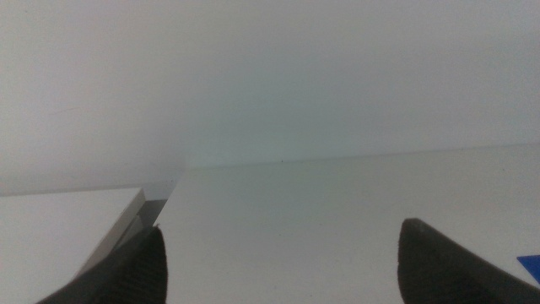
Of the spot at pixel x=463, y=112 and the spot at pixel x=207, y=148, the spot at pixel x=463, y=112 is higher.
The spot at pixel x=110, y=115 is 111 mm above the table.
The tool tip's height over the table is 196 mm.
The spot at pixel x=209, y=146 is 39 mm above the table.
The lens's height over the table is 268 mm.
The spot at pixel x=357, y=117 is 69 mm above the table.
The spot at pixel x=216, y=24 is 236 mm above the table.
